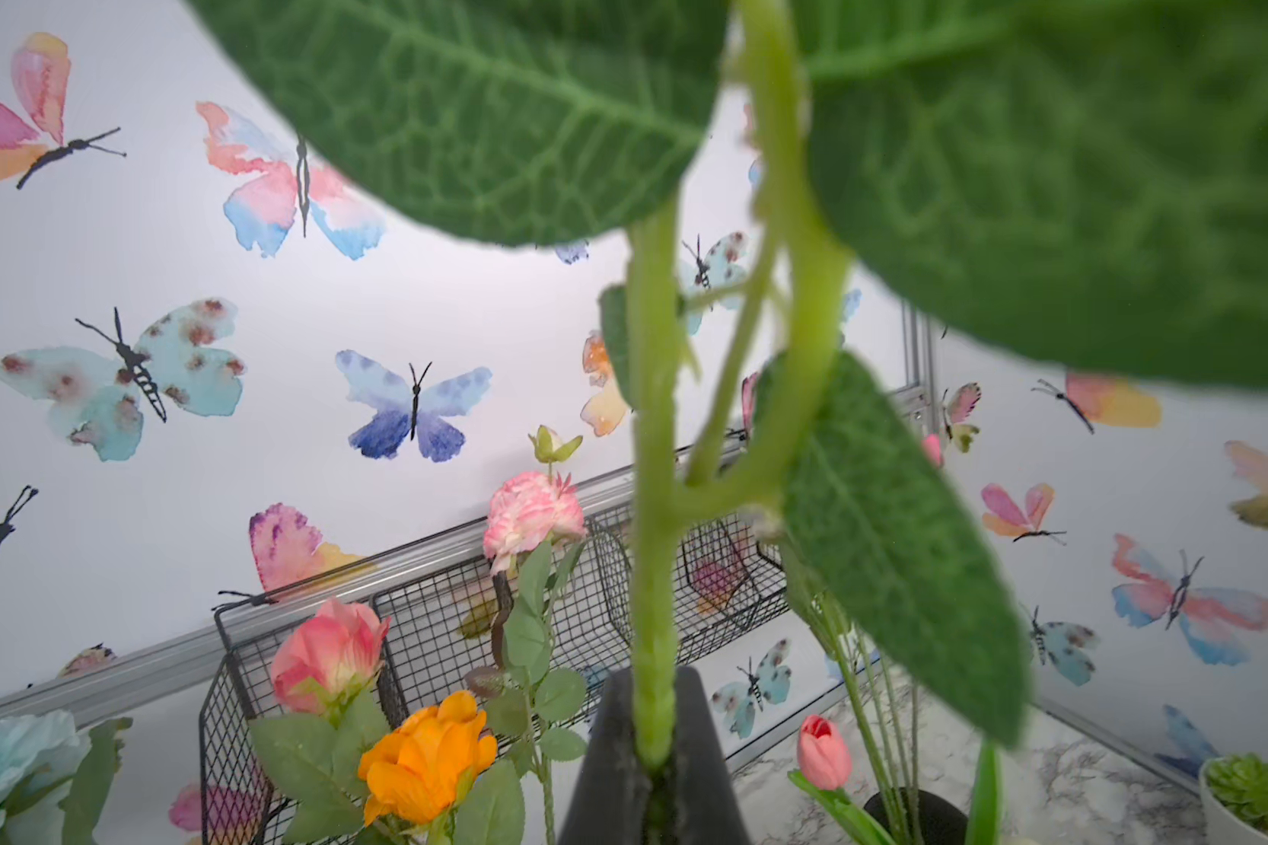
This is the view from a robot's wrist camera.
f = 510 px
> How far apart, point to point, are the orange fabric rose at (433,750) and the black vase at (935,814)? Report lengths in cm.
40.1 centimeters.
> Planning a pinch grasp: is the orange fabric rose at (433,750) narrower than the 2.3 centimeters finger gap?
No.
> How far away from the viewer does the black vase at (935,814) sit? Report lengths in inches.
16.3 inches.
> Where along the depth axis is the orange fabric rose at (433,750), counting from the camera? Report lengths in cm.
29.0 centimeters.
